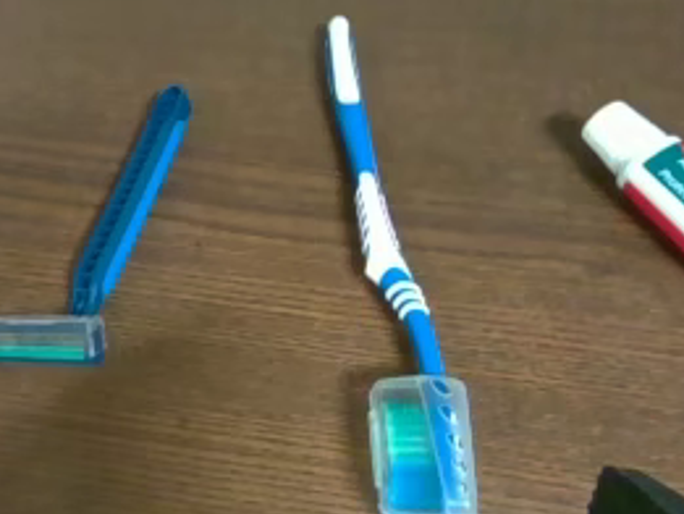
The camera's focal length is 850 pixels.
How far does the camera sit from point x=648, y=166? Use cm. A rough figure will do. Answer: 28 centimeters.
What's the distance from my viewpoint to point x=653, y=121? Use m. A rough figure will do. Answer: 0.32 meters, roughly.
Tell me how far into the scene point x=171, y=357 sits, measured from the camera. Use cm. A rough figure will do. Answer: Its depth is about 24 centimeters.
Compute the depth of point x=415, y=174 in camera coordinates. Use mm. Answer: 291 millimeters, roughly.
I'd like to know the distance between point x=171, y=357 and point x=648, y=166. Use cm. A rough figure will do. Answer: About 15 centimeters.
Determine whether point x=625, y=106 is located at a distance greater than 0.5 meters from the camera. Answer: No
